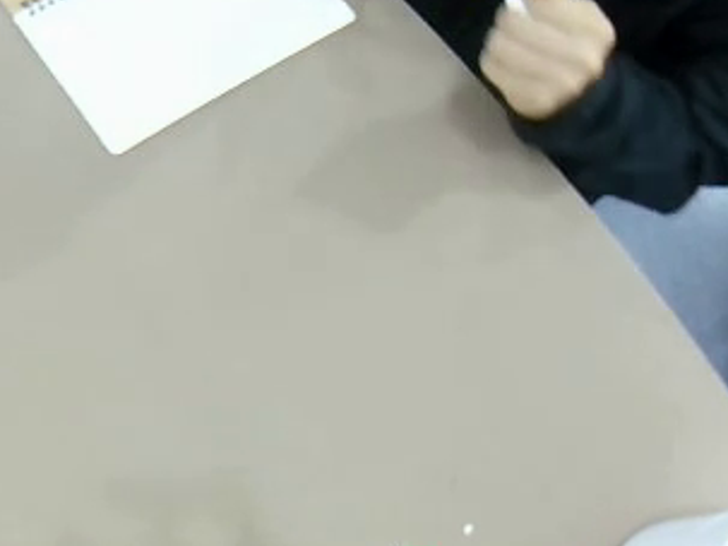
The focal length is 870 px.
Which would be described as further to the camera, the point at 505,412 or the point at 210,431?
the point at 505,412

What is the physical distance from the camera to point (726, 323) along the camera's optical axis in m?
1.656

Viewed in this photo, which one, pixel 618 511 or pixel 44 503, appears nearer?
pixel 44 503

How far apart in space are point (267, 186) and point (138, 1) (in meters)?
0.174

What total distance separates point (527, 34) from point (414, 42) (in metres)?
0.149

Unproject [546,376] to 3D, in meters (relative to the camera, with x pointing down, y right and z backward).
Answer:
(0.066, 0.122, -0.571)

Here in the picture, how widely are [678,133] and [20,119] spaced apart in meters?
0.462

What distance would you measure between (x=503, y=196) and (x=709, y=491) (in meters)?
0.251

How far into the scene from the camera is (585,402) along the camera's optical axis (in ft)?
1.871

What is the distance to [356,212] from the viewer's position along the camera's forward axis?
581mm

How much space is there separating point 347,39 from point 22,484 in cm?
38.1

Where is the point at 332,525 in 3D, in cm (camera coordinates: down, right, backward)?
(15.2, -1.7, -51.3)

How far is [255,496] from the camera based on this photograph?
510mm

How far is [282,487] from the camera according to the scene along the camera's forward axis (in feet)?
1.690

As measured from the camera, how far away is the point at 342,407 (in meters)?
0.538

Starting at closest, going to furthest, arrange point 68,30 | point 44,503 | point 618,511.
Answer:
point 44,503, point 618,511, point 68,30

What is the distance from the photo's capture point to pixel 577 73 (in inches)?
19.99

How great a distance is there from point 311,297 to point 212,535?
0.530 feet

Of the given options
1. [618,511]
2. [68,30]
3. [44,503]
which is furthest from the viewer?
[68,30]

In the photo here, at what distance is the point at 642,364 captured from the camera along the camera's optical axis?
58.8 cm

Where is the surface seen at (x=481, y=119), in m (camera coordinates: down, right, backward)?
(-0.111, 0.086, -0.625)

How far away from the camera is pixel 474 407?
554 mm

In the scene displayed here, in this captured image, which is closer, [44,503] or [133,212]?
[44,503]
